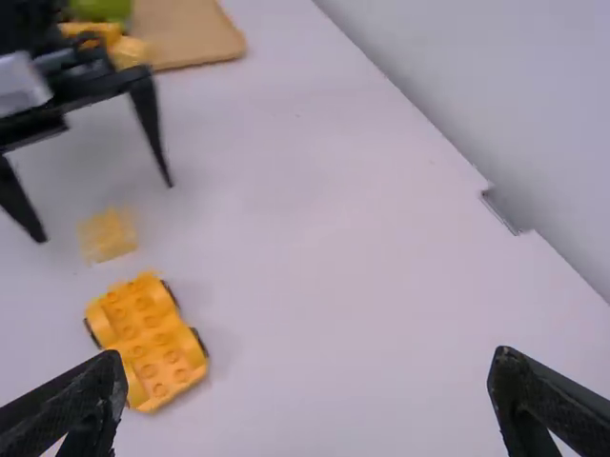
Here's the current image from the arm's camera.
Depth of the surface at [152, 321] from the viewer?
It's about 278 mm away.
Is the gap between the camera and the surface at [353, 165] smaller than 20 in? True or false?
True.
